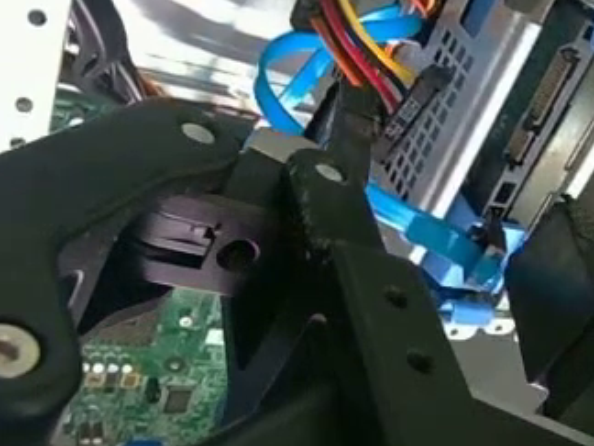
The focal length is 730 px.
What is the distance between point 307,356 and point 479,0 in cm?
17.2

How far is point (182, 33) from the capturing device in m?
0.332

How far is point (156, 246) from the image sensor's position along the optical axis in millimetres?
102

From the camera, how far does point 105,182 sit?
0.090m

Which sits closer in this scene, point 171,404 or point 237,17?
point 237,17

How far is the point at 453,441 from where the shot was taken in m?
0.070

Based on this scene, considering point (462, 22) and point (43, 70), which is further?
point (462, 22)

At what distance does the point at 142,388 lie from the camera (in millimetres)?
435

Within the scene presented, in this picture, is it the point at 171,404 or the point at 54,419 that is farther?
the point at 171,404

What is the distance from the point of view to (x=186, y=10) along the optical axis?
325 mm

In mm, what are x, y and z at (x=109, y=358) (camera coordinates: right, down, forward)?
(-101, 74, 414)

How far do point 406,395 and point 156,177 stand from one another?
0.043 metres

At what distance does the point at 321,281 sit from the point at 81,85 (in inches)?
7.25

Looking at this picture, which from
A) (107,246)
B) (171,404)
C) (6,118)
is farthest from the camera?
(171,404)

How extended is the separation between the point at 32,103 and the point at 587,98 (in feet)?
0.487

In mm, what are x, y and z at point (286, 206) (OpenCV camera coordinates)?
(-1, -2, 106)

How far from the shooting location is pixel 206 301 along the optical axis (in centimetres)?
40.8

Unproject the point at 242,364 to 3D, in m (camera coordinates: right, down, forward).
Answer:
(-0.007, 0.020, 0.105)

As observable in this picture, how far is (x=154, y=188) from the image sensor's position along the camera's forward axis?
0.094 m

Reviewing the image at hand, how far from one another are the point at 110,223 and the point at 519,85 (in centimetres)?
15.3

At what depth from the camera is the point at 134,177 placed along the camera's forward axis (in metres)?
0.093

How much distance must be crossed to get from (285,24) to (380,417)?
29.0 centimetres

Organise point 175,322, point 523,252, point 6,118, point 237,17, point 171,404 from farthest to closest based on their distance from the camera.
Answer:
1. point 171,404
2. point 175,322
3. point 237,17
4. point 6,118
5. point 523,252
